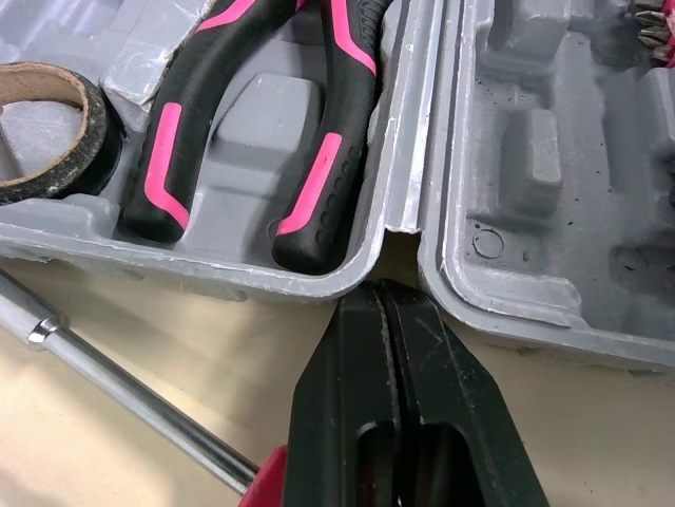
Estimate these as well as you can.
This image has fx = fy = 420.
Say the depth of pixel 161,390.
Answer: 3.8 in
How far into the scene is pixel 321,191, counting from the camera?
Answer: 3.6 in
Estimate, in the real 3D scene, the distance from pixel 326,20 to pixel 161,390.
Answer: 4.1 in
